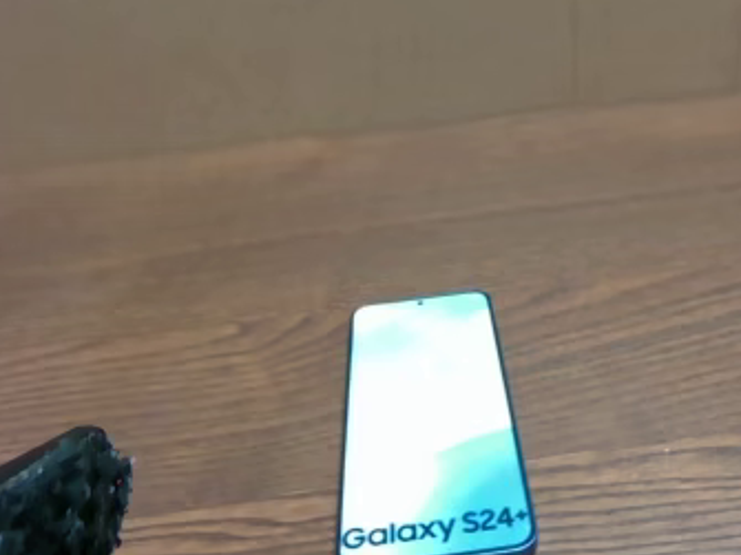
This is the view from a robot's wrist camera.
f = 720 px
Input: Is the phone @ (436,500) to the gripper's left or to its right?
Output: Left.
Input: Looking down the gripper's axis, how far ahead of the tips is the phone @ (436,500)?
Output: Around 5.1 in to go.
